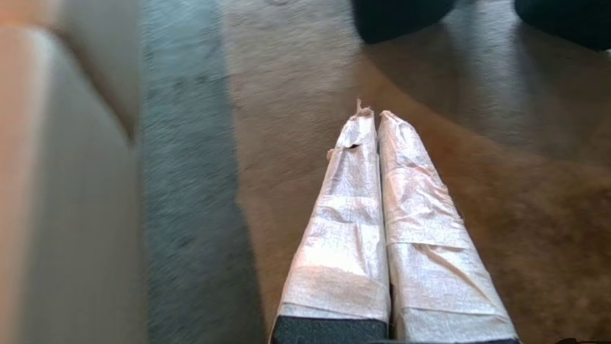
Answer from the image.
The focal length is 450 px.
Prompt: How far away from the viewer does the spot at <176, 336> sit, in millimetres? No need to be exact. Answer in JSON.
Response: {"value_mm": 706}

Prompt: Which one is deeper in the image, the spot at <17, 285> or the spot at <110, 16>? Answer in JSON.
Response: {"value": "spot at <110, 16>"}

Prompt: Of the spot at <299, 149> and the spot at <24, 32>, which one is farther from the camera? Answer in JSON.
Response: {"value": "spot at <299, 149>"}

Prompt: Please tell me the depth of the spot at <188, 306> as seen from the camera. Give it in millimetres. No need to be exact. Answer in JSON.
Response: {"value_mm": 727}

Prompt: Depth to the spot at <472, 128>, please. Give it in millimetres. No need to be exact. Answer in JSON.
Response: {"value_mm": 858}

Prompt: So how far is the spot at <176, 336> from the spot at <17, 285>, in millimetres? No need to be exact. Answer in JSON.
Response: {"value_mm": 430}

